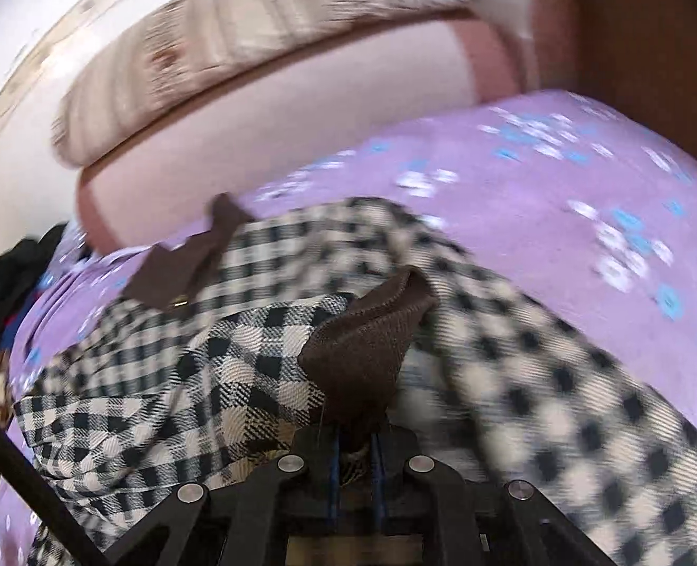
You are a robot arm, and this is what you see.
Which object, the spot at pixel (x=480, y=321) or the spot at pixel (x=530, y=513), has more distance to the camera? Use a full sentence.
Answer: Comparing how far the spot at pixel (x=480, y=321) and the spot at pixel (x=530, y=513) are from the camera, the farther is the spot at pixel (x=480, y=321).
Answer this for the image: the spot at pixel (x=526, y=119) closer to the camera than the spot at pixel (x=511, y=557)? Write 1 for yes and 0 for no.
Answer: 0
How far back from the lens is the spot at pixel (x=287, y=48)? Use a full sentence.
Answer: The depth of the spot at pixel (x=287, y=48) is 343 millimetres.
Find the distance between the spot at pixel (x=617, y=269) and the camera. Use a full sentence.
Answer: Along the camera's viewing axis, the spot at pixel (x=617, y=269) is 159 millimetres out.
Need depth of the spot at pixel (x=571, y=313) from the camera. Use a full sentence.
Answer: Relative to the camera, the spot at pixel (x=571, y=313) sits at a depth of 155 millimetres.
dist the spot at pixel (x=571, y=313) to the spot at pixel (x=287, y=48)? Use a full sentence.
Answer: The segment joining the spot at pixel (x=571, y=313) and the spot at pixel (x=287, y=48) has a length of 433 millimetres.
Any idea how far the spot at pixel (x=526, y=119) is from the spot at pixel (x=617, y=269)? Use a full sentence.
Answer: The straight-line distance between the spot at pixel (x=526, y=119) and the spot at pixel (x=617, y=269) is 264 millimetres.
